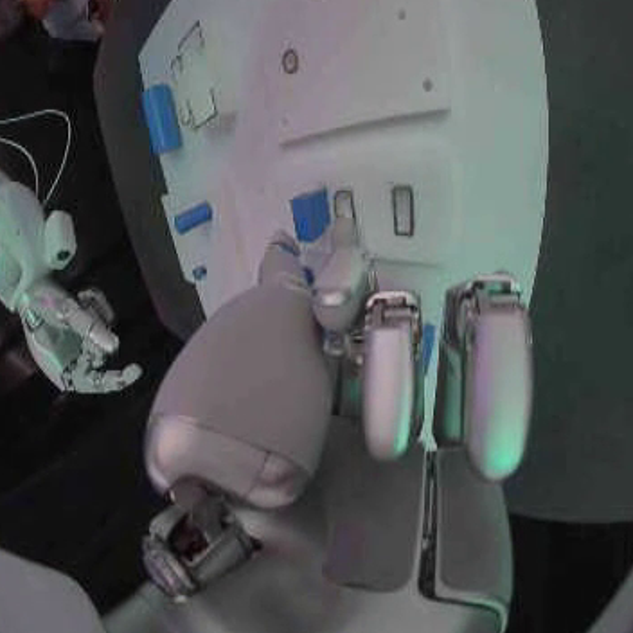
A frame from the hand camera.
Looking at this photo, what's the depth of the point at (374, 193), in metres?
0.130 meters.
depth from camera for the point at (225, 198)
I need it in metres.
0.199 meters.
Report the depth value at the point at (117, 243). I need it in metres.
0.730 meters.
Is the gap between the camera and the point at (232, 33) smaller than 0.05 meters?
No.
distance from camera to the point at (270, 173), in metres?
0.163 meters.
